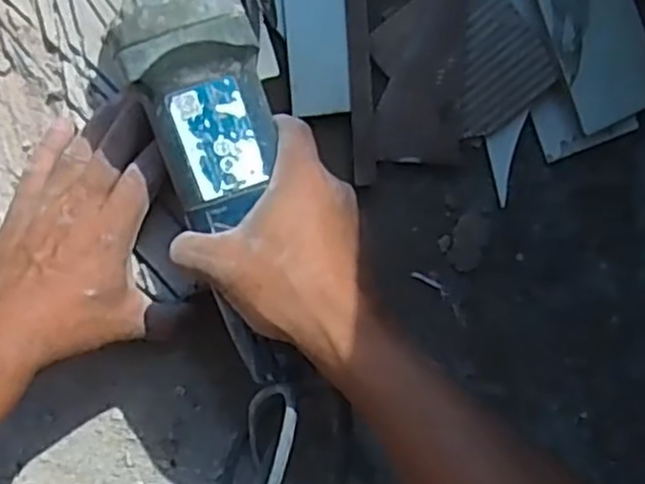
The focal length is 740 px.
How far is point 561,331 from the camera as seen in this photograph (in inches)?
22.18

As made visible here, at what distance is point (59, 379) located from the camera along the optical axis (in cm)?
53.3

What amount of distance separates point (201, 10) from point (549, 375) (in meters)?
0.38

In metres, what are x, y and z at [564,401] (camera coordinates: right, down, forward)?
(0.186, 0.122, 0.561)

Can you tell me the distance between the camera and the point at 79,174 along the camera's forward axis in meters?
0.42

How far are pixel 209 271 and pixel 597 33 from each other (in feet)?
1.09

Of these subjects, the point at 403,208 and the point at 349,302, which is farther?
the point at 403,208

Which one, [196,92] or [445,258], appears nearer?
[196,92]

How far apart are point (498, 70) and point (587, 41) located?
6.4cm

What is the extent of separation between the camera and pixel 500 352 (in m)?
0.56

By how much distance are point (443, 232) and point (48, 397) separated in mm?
309

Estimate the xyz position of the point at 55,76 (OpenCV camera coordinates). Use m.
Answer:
(-0.160, -0.100, 0.450)

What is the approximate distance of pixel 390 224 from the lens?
0.55 meters

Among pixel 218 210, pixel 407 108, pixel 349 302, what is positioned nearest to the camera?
pixel 349 302

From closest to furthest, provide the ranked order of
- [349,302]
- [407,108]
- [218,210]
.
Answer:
[349,302] → [218,210] → [407,108]

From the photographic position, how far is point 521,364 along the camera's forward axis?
563 millimetres

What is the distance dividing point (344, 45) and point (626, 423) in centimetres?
35.7

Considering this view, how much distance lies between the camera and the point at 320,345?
343 millimetres

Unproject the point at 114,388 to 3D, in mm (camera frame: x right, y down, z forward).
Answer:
(-148, 104, 530)

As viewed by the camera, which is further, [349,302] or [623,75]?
[623,75]

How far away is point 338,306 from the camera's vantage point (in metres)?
0.35

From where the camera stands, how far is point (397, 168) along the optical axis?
540 millimetres

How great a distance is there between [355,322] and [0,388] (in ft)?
0.58
